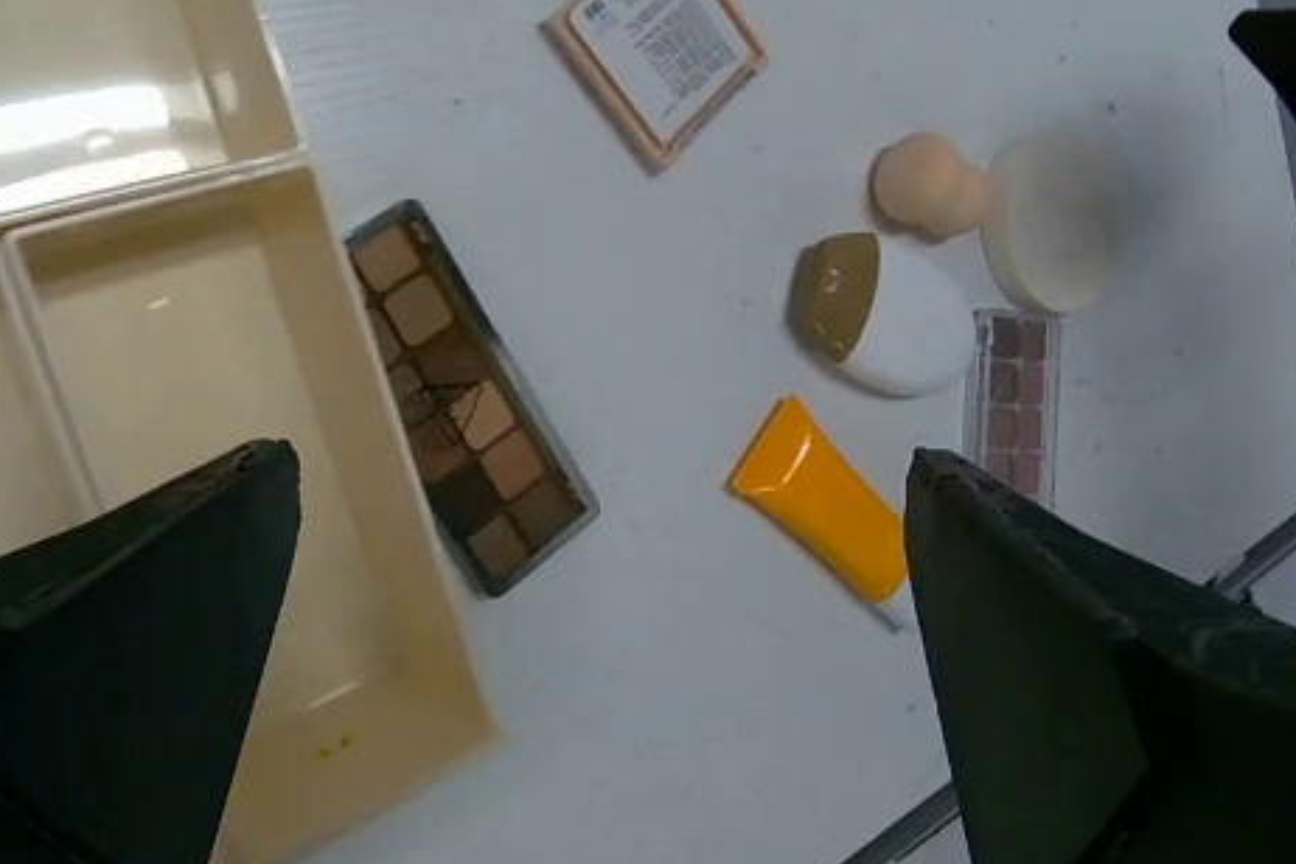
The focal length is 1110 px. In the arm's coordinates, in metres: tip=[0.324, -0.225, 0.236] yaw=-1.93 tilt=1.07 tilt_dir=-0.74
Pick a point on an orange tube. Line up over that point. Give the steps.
Orange tube: pixel (798, 475)
Spot straight below the gripper: (223, 439)
Offset right in the image ≈ 0.217 m
Offset up in the image ≈ -0.016 m
Image right, in the arm's axes = (cos(yaw), sin(yaw)) = (cos(-1.93), sin(-1.93)) = (-0.352, -0.936)
Image up, in the arm's axes = (-sin(yaw), cos(yaw)) = (0.936, -0.352)
Move = offset right × image right + offset up × image up = 0.217 × (-0.352, -0.936) + (-0.016) × (0.936, -0.352) = (-0.091, -0.197) m
New position = tip + move = (0.324, -0.225) + (-0.091, -0.197) = (0.233, -0.422) m
Distance to move = √((-0.091)² + (-0.197)²) = 0.217 m
Lined up before moving (within 0.02 m)? 0.217 ≥ 0.02, so no
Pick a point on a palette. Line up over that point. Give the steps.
Palette: pixel (509, 500)
Spot straight below the gripper: (223, 439)
Offset right in the image ≈ 0.094 m
Offset up in the image ≈ -0.021 m
Image right, in the arm's axes = (cos(yaw), sin(yaw)) = (cos(-1.93), sin(-1.93)) = (-0.352, -0.936)
Image up, in the arm's axes = (-sin(yaw), cos(yaw)) = (0.936, -0.352)
Move = offset right × image right + offset up × image up = 0.094 × (-0.352, -0.936) + (-0.021) × (0.936, -0.352) = (-0.053, -0.081) m
New position = tip + move = (0.324, -0.225) + (-0.053, -0.081) = (0.271, -0.306) m
Distance to move = √((-0.053)² + (-0.081)²) = 0.097 m
Lined up before moving (within 0.02 m)? 0.097 ≥ 0.02, so no
